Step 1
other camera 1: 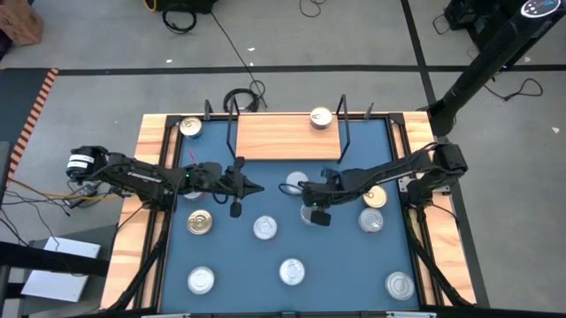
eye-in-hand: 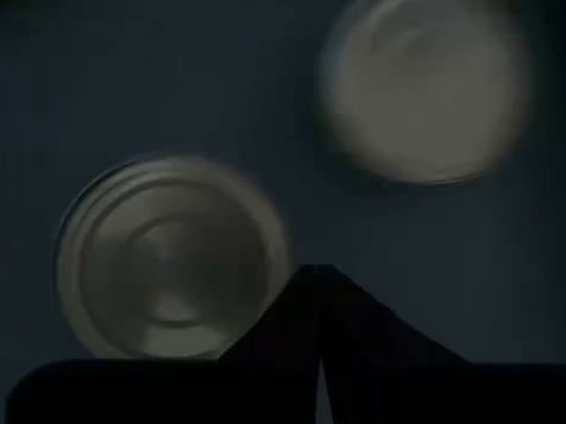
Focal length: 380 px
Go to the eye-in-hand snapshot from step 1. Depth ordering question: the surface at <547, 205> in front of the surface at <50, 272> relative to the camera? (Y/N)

N

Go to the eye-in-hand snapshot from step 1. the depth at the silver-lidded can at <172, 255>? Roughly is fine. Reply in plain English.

Its depth is about 0.14 meters.

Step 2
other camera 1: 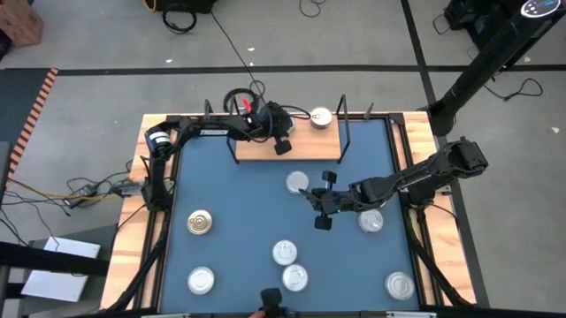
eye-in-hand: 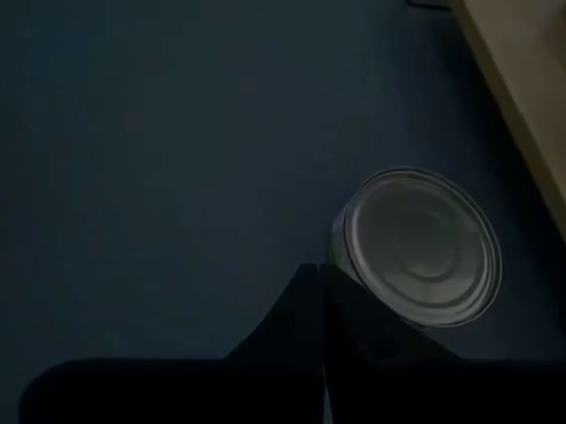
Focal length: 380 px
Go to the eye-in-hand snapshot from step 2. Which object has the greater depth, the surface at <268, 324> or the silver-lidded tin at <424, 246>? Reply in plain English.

Probably the silver-lidded tin at <424, 246>.

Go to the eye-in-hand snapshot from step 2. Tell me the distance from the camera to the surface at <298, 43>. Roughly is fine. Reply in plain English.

Looks like 0.28 meters.

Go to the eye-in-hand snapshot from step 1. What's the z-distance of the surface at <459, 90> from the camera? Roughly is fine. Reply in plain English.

0.15 meters, roughly.

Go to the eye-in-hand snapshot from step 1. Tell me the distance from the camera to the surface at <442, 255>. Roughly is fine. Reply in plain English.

Roughly 0.19 meters.

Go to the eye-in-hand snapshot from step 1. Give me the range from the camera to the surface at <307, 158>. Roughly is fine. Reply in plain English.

Roughly 0.18 meters from the viewpoint.

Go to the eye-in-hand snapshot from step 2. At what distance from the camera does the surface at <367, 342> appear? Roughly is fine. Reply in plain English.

Around 0.06 meters.

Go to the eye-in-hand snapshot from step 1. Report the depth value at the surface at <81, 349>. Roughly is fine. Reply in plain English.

Estimated at 0.16 meters.

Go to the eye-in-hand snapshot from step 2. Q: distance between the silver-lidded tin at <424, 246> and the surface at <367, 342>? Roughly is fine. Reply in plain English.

About 0.14 meters, straight-line.

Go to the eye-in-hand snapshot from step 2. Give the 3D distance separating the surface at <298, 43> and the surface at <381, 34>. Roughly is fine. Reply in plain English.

Close to 0.08 meters.

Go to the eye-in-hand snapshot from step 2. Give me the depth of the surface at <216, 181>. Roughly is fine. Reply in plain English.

Roughly 0.22 meters from the viewpoint.

